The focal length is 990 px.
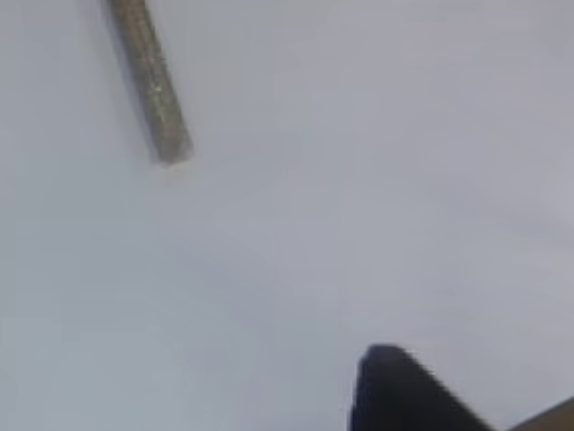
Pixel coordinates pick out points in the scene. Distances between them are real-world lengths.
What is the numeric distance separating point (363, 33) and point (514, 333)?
0.462ft

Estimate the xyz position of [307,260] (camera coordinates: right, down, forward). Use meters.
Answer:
(0.008, 0.018, 0.405)

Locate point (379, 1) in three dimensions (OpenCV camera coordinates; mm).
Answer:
(39, -91, 425)

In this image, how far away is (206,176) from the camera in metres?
0.391

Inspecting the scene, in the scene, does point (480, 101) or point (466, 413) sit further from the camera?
point (480, 101)

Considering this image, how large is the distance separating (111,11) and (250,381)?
155 mm

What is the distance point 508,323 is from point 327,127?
0.113m

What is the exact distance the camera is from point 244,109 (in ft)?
1.309

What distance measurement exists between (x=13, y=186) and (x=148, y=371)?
0.286 ft

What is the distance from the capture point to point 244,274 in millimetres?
395

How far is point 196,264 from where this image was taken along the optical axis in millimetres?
387

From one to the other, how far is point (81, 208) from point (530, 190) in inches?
7.73

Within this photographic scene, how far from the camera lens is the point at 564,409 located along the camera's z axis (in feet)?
1.474

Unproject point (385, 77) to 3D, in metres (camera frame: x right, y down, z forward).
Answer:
(0.041, -0.058, 0.424)

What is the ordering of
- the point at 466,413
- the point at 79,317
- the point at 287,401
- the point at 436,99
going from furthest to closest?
1. the point at 436,99
2. the point at 287,401
3. the point at 79,317
4. the point at 466,413

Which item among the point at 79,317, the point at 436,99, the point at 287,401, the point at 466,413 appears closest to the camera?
the point at 466,413

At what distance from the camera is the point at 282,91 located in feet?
1.331

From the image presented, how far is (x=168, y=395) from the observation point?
14.98 inches

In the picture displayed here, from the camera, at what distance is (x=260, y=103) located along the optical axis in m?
0.402

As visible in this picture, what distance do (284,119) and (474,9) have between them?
10.3 cm

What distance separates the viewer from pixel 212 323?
0.389m

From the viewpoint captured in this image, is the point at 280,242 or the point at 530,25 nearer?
the point at 280,242

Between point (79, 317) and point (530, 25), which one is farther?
point (530, 25)
